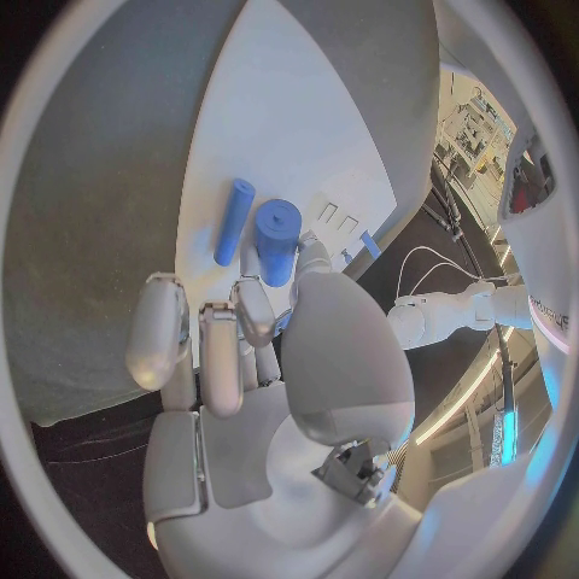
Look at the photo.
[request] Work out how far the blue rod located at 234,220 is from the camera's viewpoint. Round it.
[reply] Approximately 9 centimetres.
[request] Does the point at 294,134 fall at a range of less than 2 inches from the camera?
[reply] no
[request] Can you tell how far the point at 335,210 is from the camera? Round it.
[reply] Approximately 15 centimetres.
